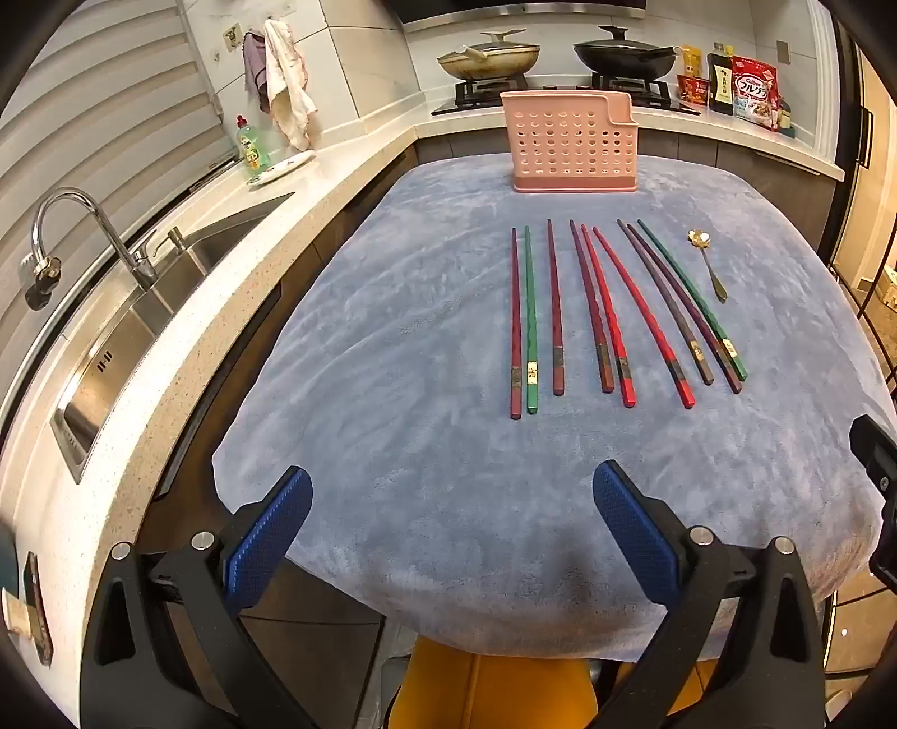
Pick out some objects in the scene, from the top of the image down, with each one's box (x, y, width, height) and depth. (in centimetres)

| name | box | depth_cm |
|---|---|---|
| pink plastic basket | [501, 90, 137, 102] | 36.9 |
| green dish soap bottle | [237, 115, 35, 62] | 77.3 |
| red chopstick | [570, 219, 45, 174] | 24.5 |
| red chopstick | [547, 219, 18, 177] | 23.8 |
| brown chopstick | [617, 219, 97, 166] | 20.6 |
| red chopstick | [581, 224, 55, 184] | 21.8 |
| green chopstick | [524, 225, 14, 189] | 23.3 |
| brown chopstick | [628, 225, 115, 169] | 21.1 |
| red chopstick | [593, 227, 103, 182] | 20.6 |
| red chopstick | [510, 228, 13, 192] | 23.3 |
| gold spoon | [688, 229, 40, 74] | 29.8 |

